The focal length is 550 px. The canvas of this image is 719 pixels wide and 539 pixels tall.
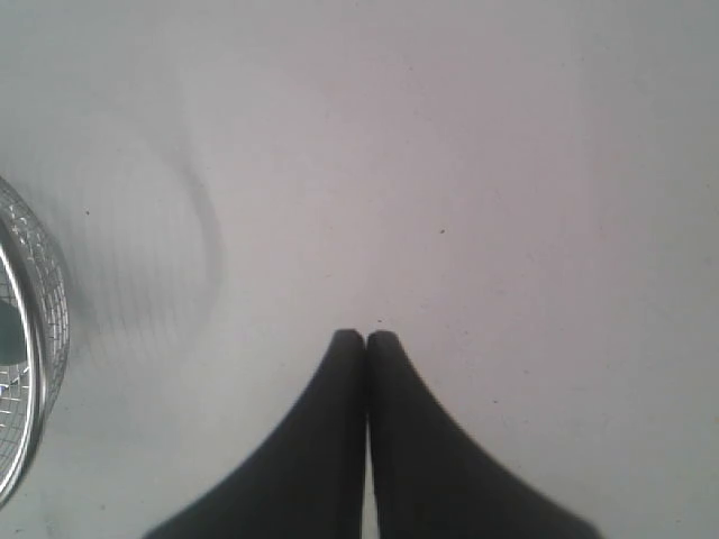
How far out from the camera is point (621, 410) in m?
0.222

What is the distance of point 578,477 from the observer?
9.03 inches

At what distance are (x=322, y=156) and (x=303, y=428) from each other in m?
0.166

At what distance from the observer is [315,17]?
0.744 ft

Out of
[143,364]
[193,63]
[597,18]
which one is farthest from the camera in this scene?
[143,364]

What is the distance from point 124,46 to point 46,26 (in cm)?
4.0

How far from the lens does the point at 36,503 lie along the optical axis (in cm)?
29.3

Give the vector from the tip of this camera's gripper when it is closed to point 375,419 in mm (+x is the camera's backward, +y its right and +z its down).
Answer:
(33, 1, -6)

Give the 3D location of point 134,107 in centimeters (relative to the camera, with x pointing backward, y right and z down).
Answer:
(-24.9, -10.0, -6.1)

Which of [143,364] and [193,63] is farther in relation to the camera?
[143,364]

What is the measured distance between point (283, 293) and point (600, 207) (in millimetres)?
135

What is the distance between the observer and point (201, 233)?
251 mm

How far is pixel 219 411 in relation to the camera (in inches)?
10.31

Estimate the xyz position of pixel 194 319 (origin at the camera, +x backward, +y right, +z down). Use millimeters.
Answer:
(-258, -76, 35)

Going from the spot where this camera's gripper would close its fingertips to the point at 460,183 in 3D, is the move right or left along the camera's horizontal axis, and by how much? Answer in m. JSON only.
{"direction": "right", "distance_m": 0.039}

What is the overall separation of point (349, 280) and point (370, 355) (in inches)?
5.34

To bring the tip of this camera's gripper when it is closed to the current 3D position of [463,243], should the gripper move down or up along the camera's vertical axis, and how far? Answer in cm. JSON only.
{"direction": "up", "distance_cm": 3.4}

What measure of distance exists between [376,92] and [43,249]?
0.555ft

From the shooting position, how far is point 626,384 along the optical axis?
0.723ft

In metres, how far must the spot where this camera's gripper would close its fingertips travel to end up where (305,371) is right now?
0.134

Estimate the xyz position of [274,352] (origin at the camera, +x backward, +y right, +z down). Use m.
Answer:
(-0.251, -0.038, 0.049)

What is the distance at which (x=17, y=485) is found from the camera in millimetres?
213

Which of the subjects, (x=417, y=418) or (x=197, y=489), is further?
(x=197, y=489)

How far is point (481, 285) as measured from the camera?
0.746 feet

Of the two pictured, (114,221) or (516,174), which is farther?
(114,221)

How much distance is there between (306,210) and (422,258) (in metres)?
0.054

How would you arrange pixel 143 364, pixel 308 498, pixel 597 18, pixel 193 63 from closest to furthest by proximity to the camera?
pixel 308 498, pixel 597 18, pixel 193 63, pixel 143 364
